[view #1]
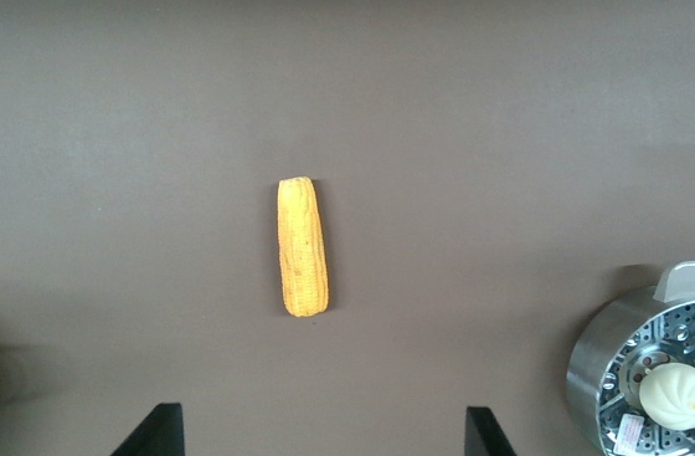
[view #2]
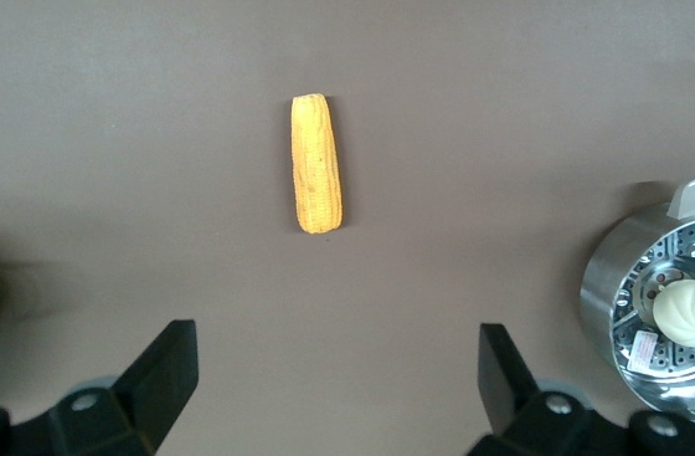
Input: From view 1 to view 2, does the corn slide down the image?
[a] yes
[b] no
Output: [b]
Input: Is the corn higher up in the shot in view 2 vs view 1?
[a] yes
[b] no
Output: [a]
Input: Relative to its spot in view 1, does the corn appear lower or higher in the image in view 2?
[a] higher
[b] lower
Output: [a]
